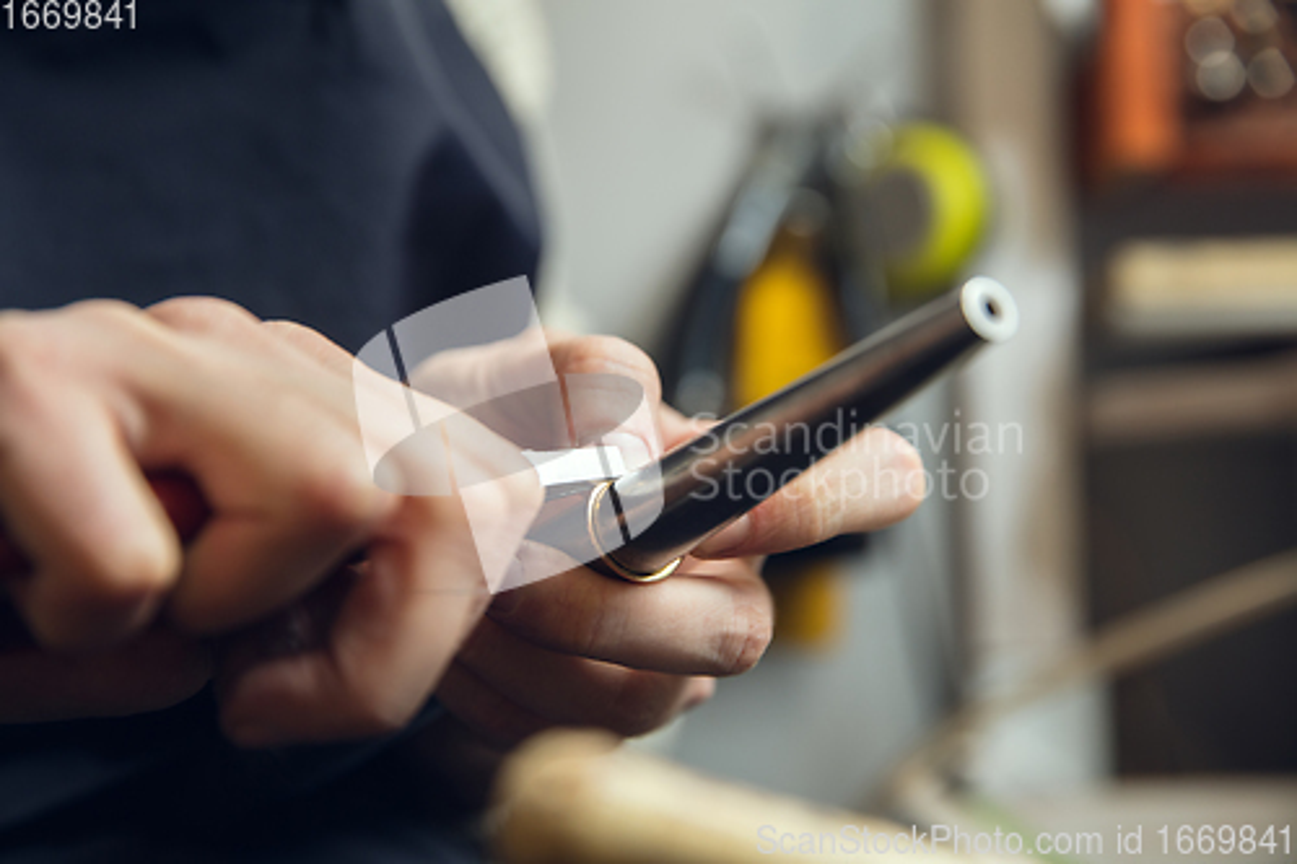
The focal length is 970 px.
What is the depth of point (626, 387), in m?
0.220
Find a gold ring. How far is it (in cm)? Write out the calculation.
Pixel: (608, 556)
Endpoints: (590, 496), (647, 582)
Apparent size = sqrt((647 - 590)**2 + (582 - 496)**2) = 103 px
Real size ~ 2.0 cm
Distance = focal length * real size / apparent size = 970 * 2.0 / 103 = 18.8 cm
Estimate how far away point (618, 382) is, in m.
0.220
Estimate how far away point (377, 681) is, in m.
0.165
